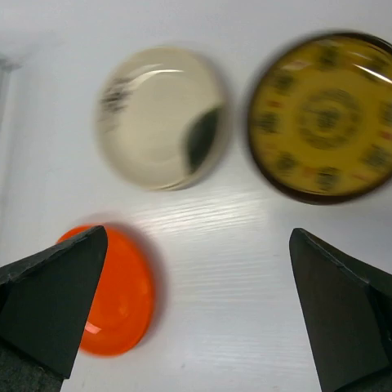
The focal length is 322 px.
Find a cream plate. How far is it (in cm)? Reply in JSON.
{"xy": [161, 118], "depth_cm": 35.5}
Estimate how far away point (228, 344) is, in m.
0.33
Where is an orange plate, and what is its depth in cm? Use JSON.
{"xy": [116, 290], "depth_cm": 37.3}
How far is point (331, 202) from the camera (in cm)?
28.3
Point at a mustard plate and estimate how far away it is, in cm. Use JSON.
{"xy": [334, 114], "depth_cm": 28.7}
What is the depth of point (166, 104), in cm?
35.3
